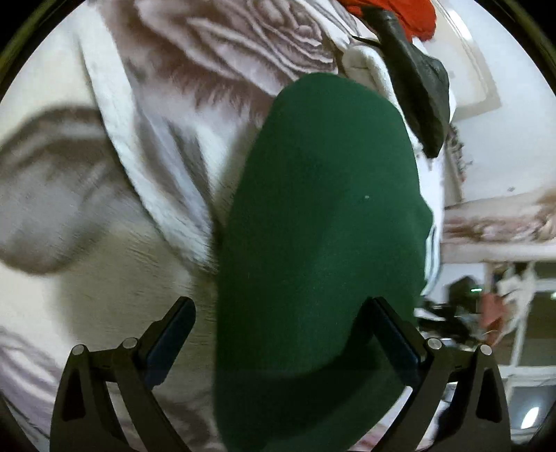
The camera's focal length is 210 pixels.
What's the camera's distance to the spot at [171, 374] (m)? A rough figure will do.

0.11 m.

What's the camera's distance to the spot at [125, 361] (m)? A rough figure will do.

0.05 m.

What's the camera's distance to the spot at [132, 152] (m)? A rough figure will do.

0.09 m.

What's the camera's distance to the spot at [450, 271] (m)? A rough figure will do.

1.05 m.

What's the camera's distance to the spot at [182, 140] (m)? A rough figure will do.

0.13 m.

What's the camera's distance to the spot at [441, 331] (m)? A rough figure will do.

0.15 m.

